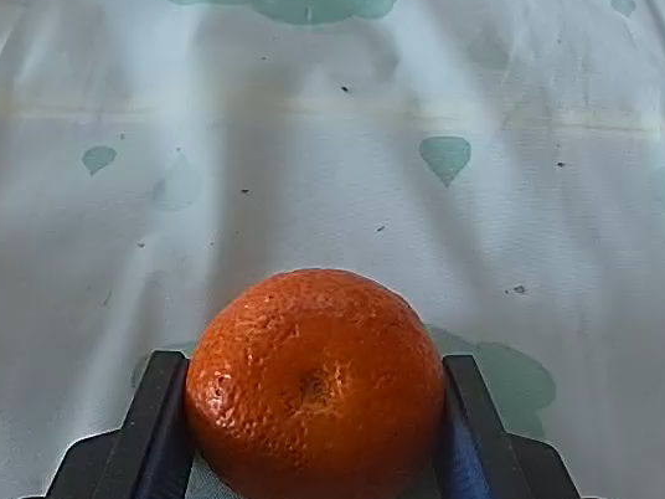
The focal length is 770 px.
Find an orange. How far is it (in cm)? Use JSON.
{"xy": [314, 386], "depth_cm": 10.1}
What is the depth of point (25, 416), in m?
0.12
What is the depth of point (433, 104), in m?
0.17
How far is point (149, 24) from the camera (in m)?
0.19
